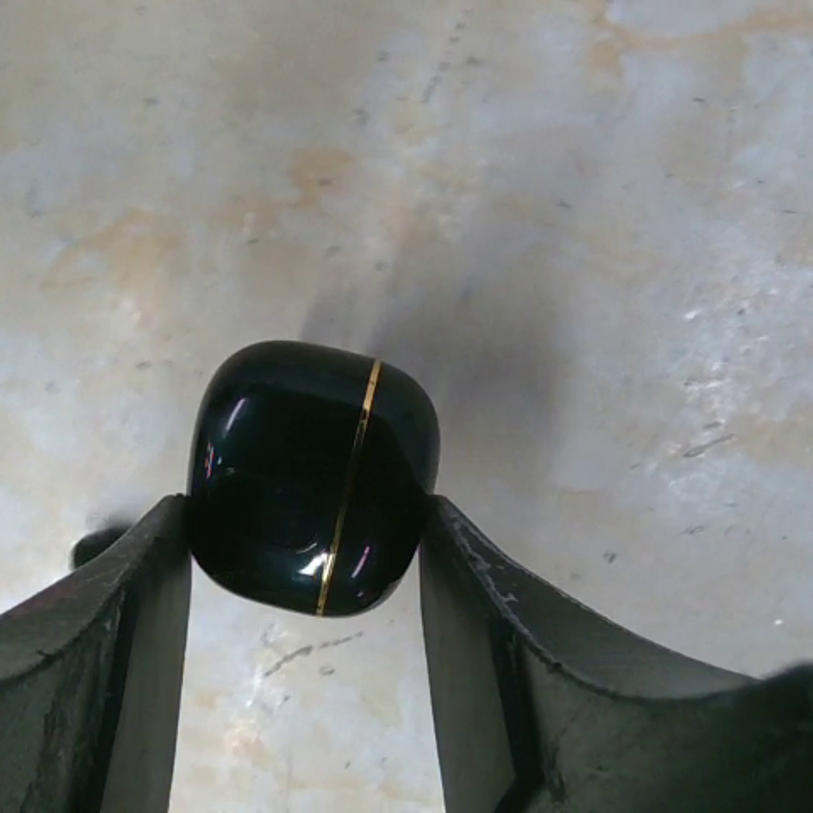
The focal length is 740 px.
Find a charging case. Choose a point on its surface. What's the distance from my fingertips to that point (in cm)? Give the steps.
Where the fingertips would meet: pixel (311, 513), depth: about 14.9 cm
Charging case: pixel (309, 458), depth: about 12.5 cm
Forward = object depth - fingertip depth = 12.5 - 14.9 = -2.4 cm
Right of the fingertips: about 0.0 cm
Down from the fingertips: about -1.3 cm
Straight-line distance = sqrt(forward^2 + right^2 + down^2) = sqrt((-2.4)^2 + 0.0^2 + (-1.3)^2) = 2.7 cm
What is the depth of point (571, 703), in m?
0.060
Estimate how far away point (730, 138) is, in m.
0.133
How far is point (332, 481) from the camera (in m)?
0.125
